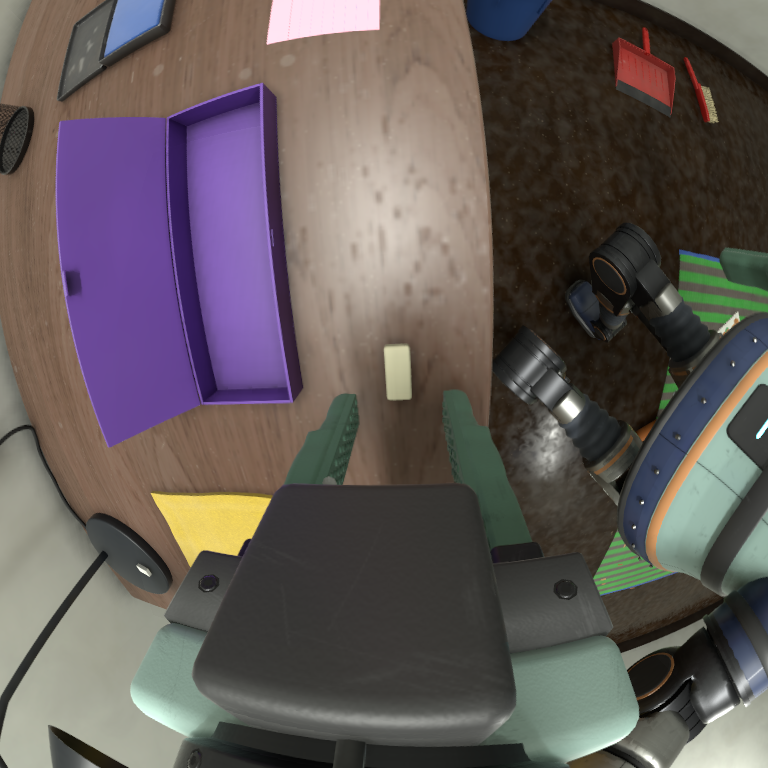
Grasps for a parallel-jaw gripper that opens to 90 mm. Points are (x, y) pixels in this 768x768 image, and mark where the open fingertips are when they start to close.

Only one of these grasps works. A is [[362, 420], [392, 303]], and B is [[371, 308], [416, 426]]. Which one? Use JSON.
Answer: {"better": "B", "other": "slips"}

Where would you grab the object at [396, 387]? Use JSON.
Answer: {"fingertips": [[368, 372], [428, 368]]}

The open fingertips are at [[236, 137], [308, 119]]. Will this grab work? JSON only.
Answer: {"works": false, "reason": "off_balance"}

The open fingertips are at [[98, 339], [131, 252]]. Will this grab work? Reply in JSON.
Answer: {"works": false, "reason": "slips"}

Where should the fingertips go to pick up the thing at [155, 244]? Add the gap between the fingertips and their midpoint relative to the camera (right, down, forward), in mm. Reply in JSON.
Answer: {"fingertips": [[245, 247], [319, 234]], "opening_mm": 48, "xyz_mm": [-62, -86, 188]}

